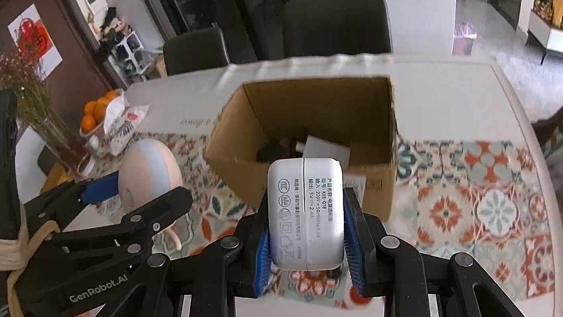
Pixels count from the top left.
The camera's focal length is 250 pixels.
the white power adapter grasp width: 3 cm
the cardboard box camera distance: 38 cm
the white power adapter camera distance: 9 cm
